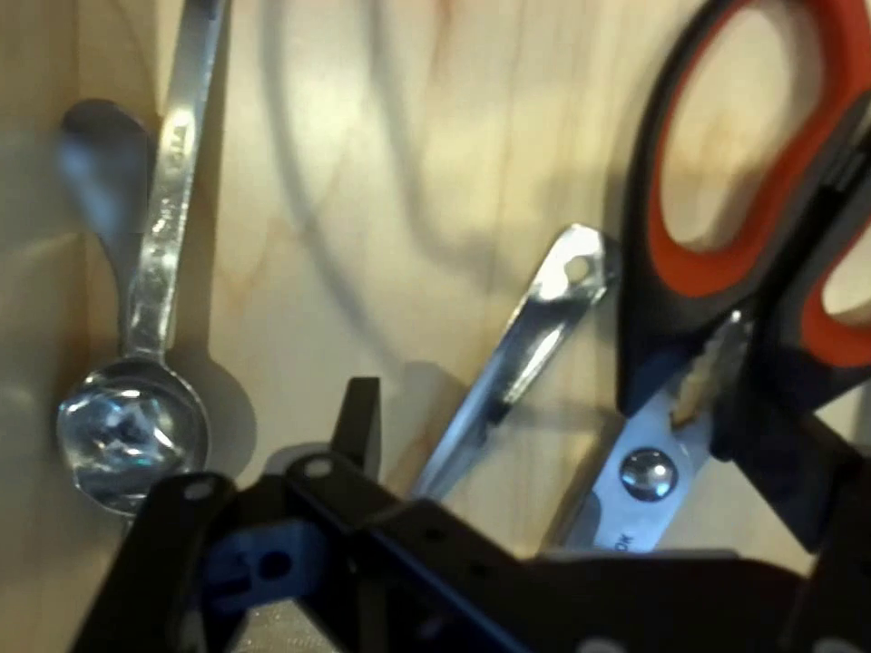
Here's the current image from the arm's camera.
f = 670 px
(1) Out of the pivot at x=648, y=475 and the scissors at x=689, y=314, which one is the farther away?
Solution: the pivot
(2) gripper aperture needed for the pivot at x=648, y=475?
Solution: approximately 1.5 centimeters
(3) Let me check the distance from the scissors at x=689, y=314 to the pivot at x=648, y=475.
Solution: approximately 5.1 centimeters
